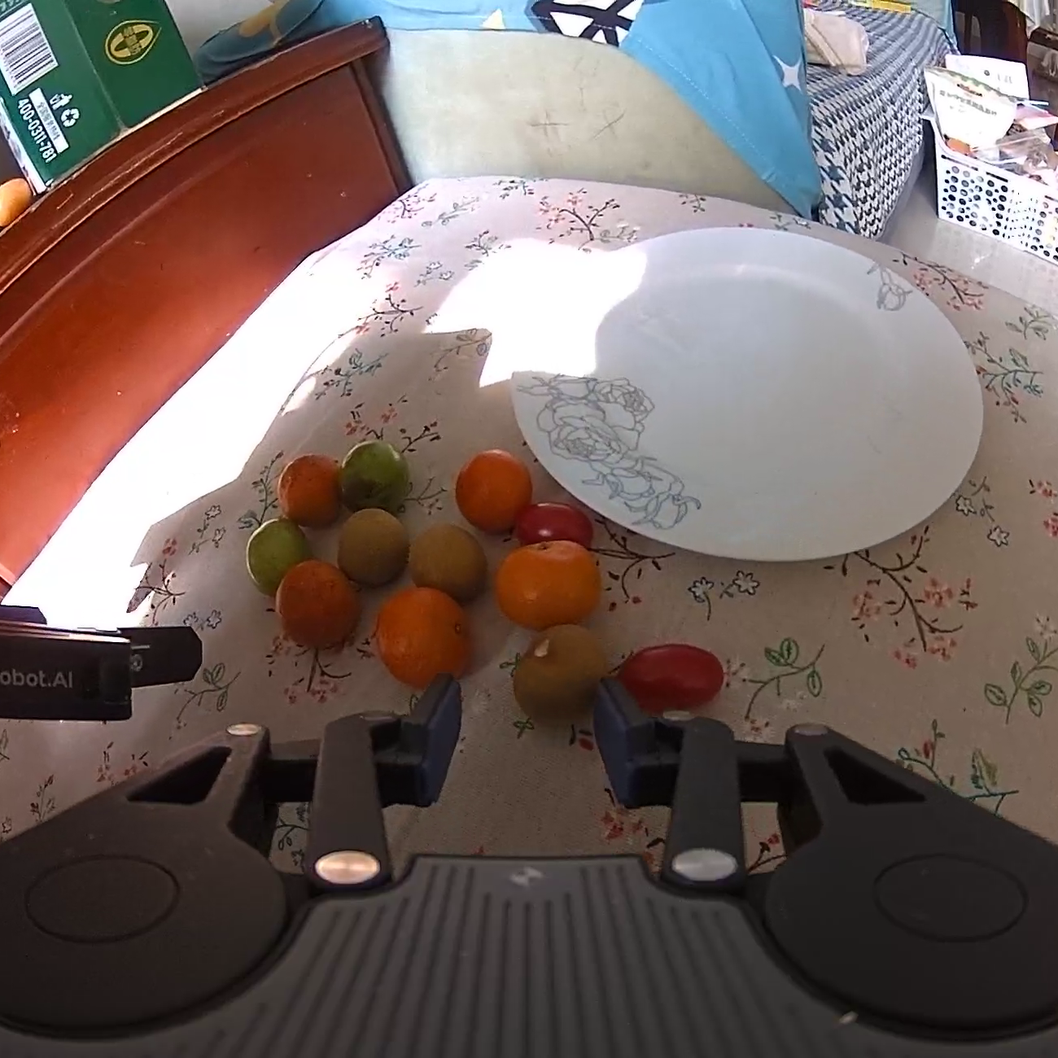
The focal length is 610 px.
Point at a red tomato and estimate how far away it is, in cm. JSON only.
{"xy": [539, 523], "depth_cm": 21.0}
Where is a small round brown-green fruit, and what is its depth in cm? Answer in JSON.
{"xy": [562, 666], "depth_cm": 17.1}
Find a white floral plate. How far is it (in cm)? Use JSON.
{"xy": [757, 395], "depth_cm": 23.2}
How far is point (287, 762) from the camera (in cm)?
8.5
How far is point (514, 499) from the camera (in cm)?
21.5
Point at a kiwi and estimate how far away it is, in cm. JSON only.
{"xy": [372, 538], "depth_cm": 21.9}
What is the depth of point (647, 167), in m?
0.332
